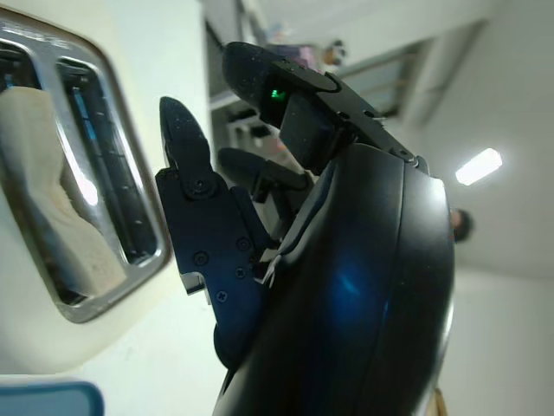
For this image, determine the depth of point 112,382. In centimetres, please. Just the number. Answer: 29.5
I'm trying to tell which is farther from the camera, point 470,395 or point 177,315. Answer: point 470,395
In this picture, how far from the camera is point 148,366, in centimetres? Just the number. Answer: 34.7
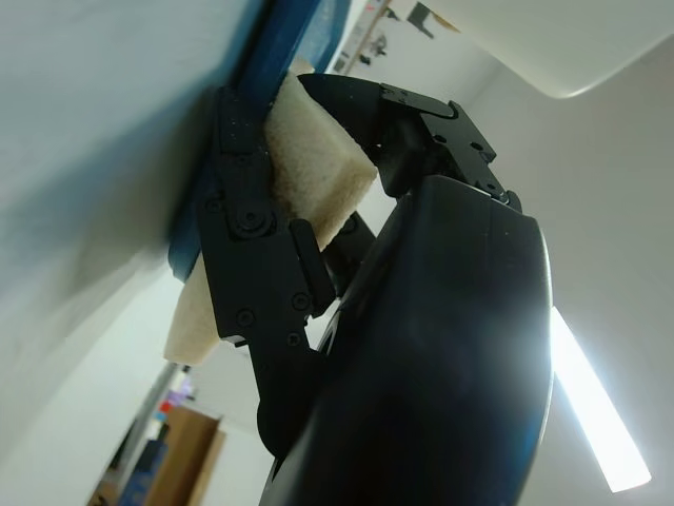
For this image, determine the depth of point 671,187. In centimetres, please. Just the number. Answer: 191.7
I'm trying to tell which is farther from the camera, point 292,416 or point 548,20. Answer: point 548,20
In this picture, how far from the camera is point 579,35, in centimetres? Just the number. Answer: 17.7
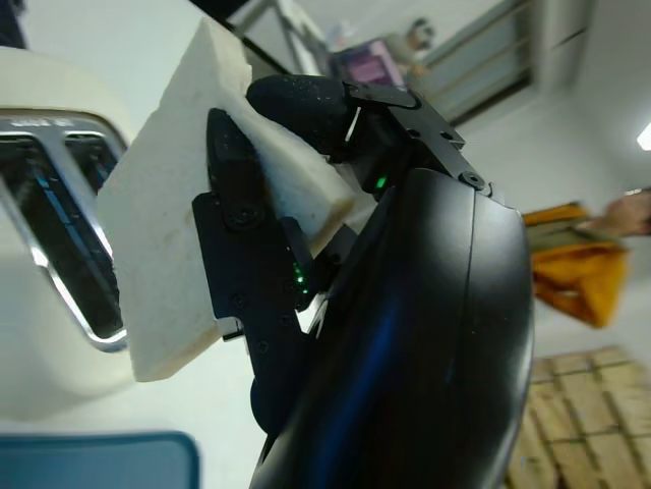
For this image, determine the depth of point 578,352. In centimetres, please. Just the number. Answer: 250.1
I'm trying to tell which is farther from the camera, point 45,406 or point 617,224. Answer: point 617,224
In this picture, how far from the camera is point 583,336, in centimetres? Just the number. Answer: 253.1
